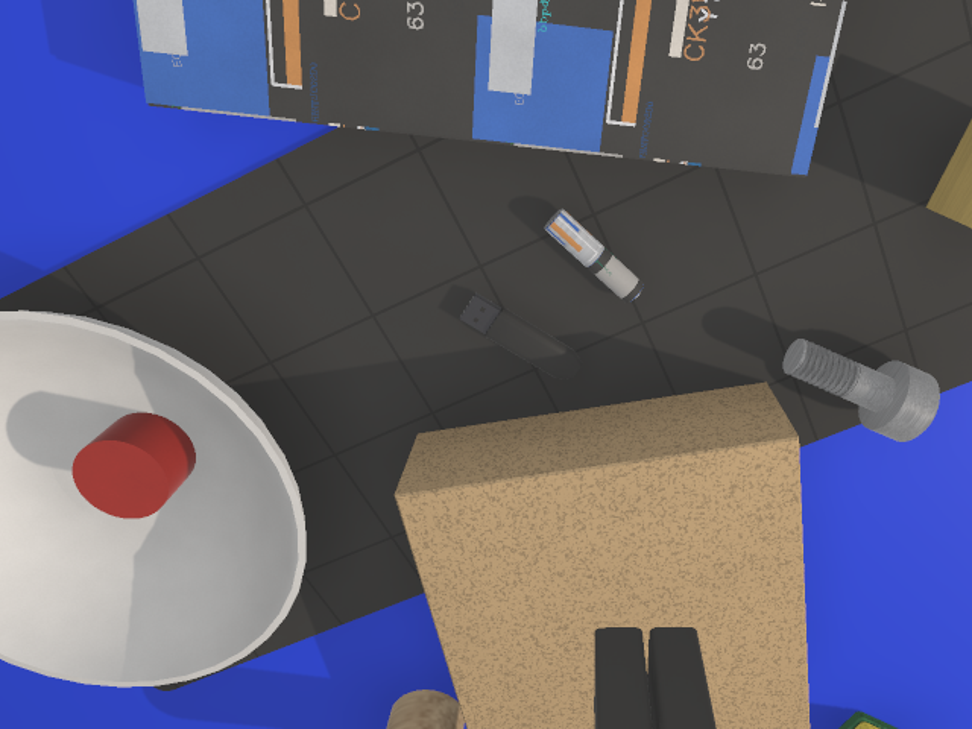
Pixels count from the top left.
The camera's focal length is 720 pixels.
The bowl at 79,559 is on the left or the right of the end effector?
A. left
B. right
A.
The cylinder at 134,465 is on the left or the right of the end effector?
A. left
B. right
A.
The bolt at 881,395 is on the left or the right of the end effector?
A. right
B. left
A.
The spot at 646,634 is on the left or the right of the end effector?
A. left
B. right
B.
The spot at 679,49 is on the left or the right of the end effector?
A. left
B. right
B.
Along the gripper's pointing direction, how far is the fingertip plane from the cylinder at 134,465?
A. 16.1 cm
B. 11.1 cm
A.
